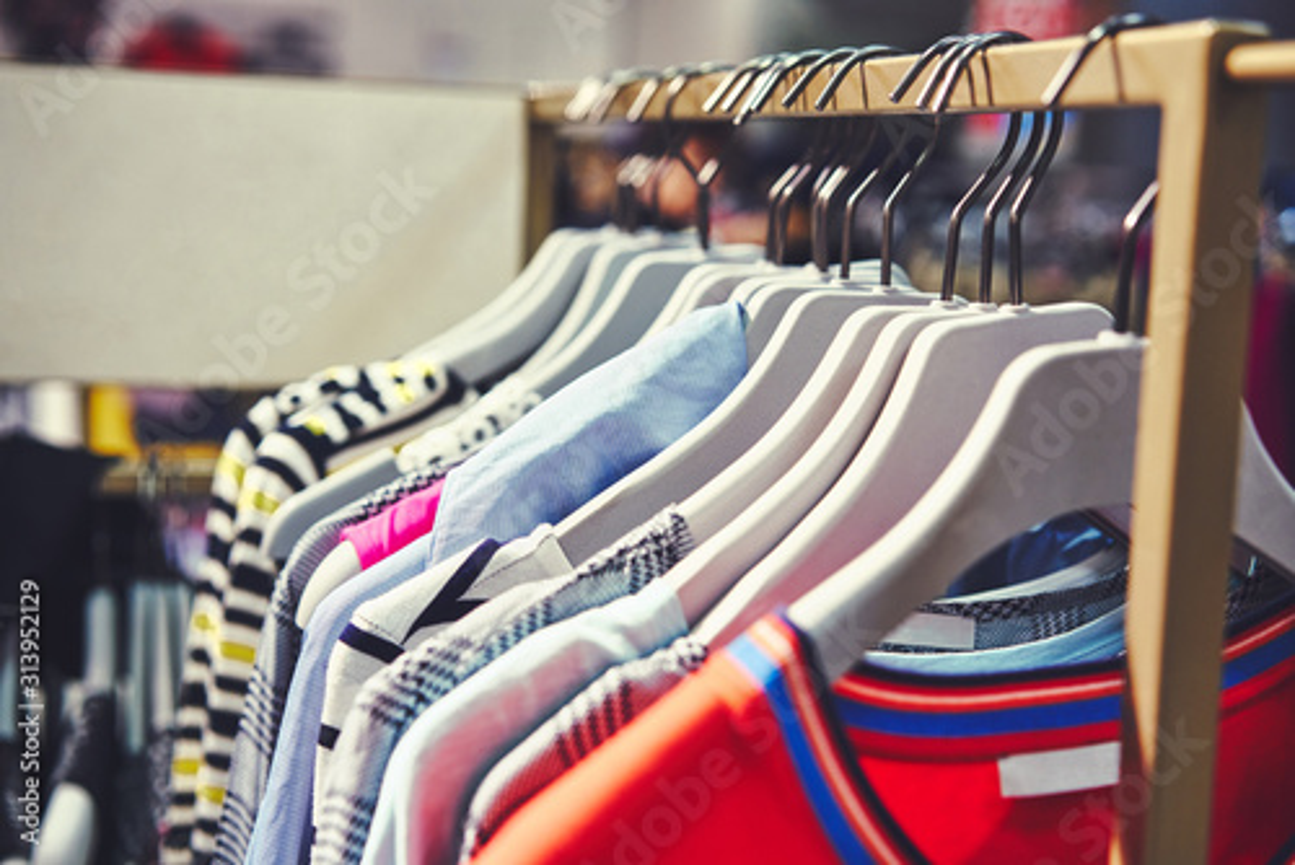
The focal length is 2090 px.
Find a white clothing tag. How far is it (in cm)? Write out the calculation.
Location: (1060, 770)
Edges: (998, 780), (1117, 762)
Size in pixels = sqrt((1117 - 998)^2 + (780 - 762)^2) = 120 px
True size ≈ 4.9 cm
Distance = focal length * true size / size in pixels = 2090 * 4.9 / 120 = 85.3 cm
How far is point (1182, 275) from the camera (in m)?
0.75
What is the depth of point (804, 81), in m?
0.98
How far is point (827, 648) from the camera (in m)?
0.76
